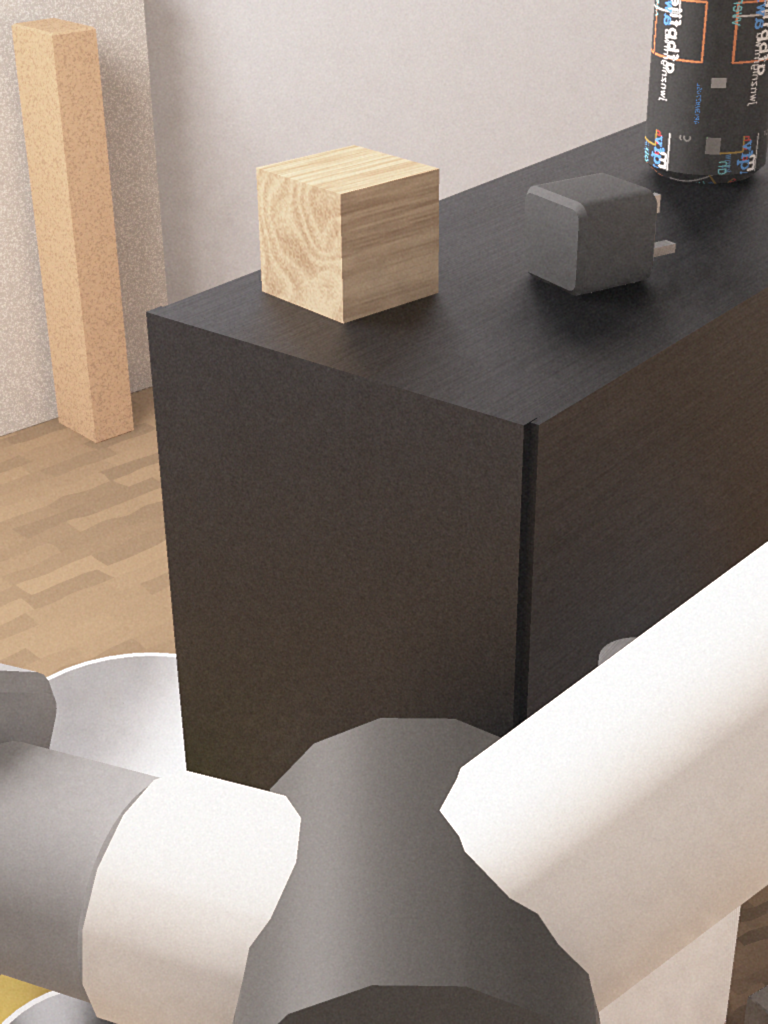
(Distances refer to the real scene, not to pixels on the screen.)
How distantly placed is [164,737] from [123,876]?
651 mm

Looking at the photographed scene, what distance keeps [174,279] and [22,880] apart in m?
3.02

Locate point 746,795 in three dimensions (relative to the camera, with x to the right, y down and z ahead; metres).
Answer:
(0.077, 0.060, 0.323)

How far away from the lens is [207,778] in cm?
37.3

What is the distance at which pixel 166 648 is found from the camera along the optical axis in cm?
225.5

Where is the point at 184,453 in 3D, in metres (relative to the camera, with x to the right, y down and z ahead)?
(-0.086, -0.025, 0.653)

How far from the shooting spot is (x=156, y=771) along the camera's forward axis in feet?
3.20

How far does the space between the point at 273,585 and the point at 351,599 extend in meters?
0.04

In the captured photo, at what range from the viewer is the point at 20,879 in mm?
355

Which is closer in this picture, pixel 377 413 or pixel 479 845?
pixel 479 845

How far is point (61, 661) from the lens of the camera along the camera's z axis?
7.307 feet

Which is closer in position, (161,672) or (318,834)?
(318,834)

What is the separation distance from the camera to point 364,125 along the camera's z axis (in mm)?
3237

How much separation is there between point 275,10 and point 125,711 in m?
2.39

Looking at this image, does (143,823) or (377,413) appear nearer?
(143,823)

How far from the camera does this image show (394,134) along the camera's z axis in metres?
3.26

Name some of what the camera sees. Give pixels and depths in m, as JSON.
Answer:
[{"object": "charger", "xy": [591, 233], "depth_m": 0.630}]

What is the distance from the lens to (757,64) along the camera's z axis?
2.519 feet
